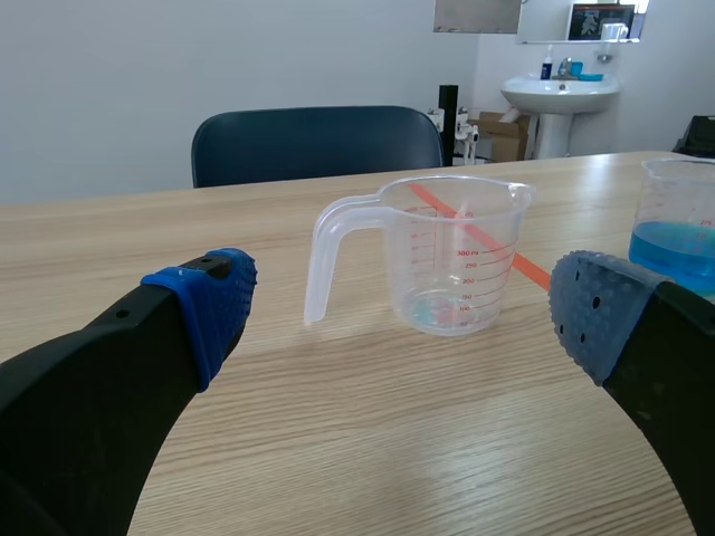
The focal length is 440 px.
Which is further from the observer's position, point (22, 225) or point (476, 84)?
point (476, 84)

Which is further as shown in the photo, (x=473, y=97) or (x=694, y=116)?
(x=473, y=97)

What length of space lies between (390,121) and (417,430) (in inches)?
26.46

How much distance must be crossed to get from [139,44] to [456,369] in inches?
48.33

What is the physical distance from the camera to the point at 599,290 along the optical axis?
108mm

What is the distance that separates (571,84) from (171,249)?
8.036 feet

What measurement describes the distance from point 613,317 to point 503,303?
0.747 feet

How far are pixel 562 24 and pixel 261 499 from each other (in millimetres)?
2741

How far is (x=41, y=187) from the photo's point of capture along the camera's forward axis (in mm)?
1080

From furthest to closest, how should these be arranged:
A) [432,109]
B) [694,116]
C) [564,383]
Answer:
1. [694,116]
2. [432,109]
3. [564,383]

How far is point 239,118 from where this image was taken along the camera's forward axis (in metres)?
0.720

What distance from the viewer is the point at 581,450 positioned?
8.06 inches

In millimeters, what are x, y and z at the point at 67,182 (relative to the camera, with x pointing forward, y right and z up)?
(1113, -752, 239)

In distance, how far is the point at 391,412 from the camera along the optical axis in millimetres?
227

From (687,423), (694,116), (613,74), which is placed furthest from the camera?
(613,74)

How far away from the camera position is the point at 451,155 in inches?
79.61

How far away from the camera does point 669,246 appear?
0.325m

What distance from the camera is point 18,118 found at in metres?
1.015

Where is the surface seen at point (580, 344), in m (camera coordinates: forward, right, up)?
(0.116, 0.058, -0.018)

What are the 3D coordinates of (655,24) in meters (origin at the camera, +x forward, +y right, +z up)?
(2.153, 1.455, 1.249)

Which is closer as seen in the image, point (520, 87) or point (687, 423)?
point (687, 423)

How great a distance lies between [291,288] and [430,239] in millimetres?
142

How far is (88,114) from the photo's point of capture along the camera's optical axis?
1092 millimetres
